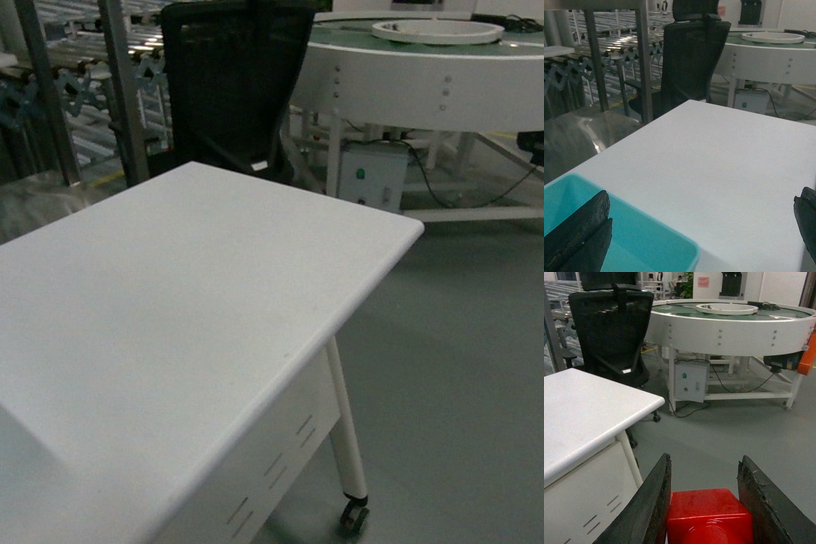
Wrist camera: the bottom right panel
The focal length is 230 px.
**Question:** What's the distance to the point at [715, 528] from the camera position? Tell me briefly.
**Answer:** It's roughly 73 mm from the lens.

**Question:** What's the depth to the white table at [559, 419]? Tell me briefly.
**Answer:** It's about 606 mm away.

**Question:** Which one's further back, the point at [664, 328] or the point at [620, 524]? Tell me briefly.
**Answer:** The point at [664, 328] is the farther one.

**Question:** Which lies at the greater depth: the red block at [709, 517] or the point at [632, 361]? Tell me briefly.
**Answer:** That would be the point at [632, 361].

